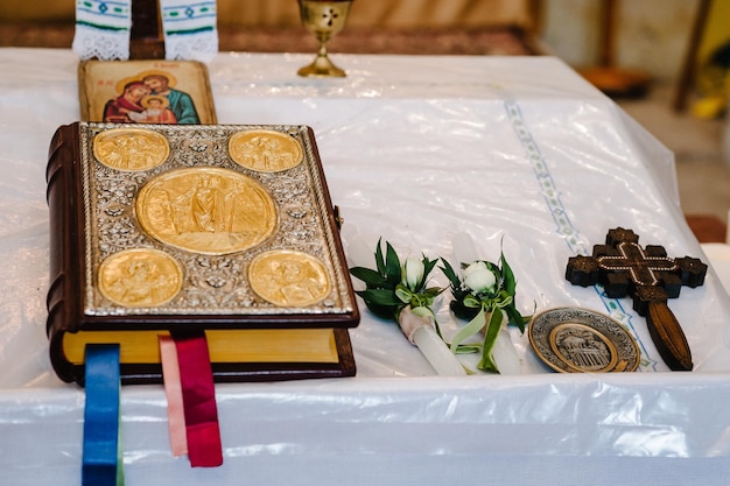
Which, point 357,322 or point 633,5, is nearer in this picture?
point 357,322

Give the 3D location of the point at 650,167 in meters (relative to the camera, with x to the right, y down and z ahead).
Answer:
(0.53, -0.14, 1.66)

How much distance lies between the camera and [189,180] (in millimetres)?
1185

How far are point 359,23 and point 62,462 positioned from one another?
263 centimetres

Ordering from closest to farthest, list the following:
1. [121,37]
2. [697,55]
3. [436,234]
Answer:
1. [436,234]
2. [121,37]
3. [697,55]

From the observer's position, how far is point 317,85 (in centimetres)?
178

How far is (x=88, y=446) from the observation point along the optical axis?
0.96 meters

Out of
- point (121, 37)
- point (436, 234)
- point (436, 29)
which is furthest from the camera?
point (436, 29)

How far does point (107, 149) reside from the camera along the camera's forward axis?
1.19 metres

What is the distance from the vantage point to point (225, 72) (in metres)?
1.82

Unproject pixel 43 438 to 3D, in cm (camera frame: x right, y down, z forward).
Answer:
(-36, 22, 100)

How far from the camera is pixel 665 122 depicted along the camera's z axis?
4.00m

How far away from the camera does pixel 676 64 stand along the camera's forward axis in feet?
14.6

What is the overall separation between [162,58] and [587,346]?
1020 mm

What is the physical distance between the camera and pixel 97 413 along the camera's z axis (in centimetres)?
96

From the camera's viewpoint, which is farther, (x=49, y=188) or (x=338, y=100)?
(x=338, y=100)

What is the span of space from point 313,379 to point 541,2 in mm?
3453

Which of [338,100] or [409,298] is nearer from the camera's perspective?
[409,298]

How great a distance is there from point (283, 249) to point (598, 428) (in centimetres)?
44

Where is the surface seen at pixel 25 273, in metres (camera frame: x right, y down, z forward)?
(-0.46, 0.04, 1.23)

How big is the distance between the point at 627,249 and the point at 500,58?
81cm

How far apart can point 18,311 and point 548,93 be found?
1.12m

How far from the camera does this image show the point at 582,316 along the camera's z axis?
122 centimetres
